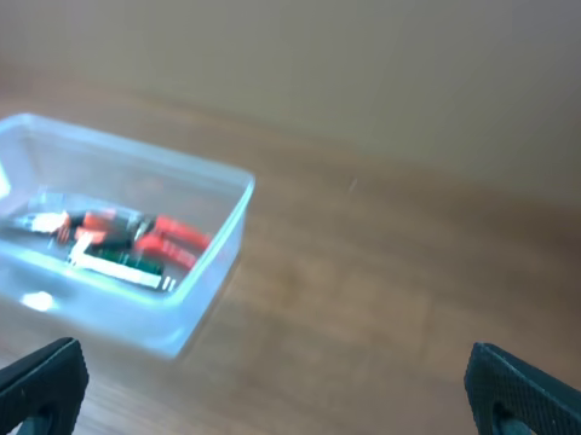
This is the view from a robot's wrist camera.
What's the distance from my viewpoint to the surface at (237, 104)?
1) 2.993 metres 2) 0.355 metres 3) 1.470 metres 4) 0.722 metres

4) 0.722 metres

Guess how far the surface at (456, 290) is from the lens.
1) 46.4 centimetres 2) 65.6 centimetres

1) 46.4 centimetres

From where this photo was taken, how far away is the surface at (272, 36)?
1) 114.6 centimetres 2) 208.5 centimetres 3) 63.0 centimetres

3) 63.0 centimetres

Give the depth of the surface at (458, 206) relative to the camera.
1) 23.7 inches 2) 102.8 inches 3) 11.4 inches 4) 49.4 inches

1) 23.7 inches

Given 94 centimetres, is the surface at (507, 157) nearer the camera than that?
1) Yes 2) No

1) Yes

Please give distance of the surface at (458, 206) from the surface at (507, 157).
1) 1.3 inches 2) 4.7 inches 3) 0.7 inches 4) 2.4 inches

2) 4.7 inches

